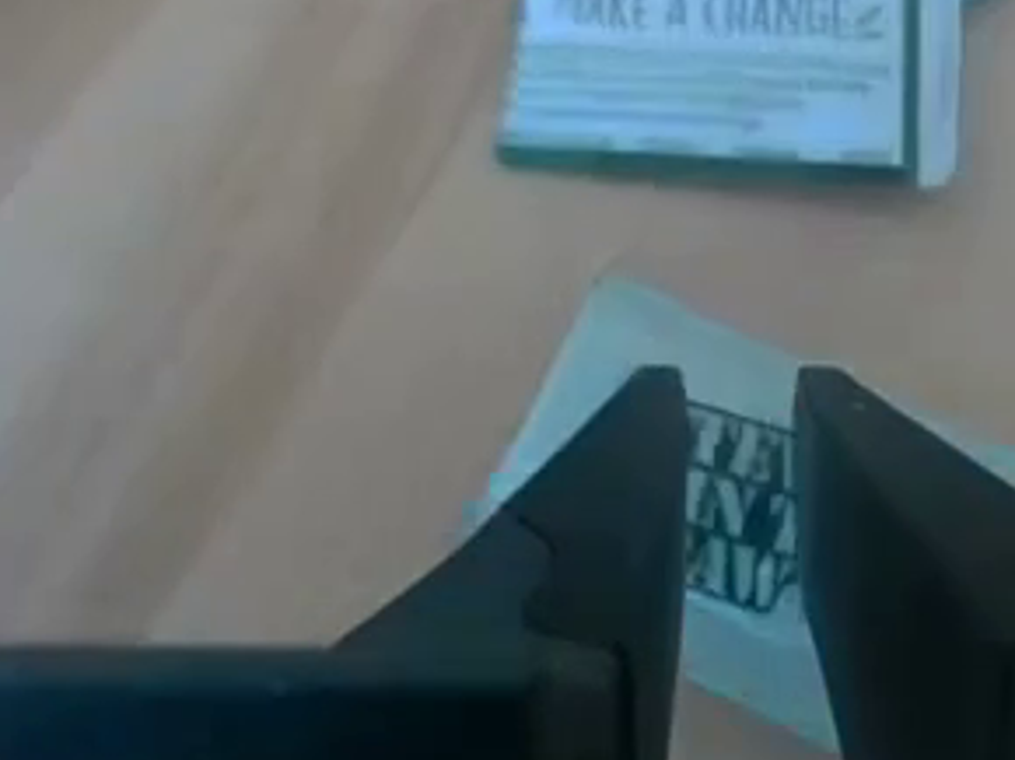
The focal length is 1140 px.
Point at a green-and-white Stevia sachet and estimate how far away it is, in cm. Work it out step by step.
Position in the image: (743, 29)
Edges: (524, 18), (961, 35)
Size in pixels = sqrt((961 - 524)^2 + (35 - 18)^2) = 437 px
Physical size: about 5.1 cm
Distance from the camera = focal length * physical size / size in pixels = 1140 * 5.1 / 437 = 13.3 cm
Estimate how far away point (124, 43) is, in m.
0.141
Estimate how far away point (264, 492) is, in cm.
11.9
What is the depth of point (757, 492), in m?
0.116
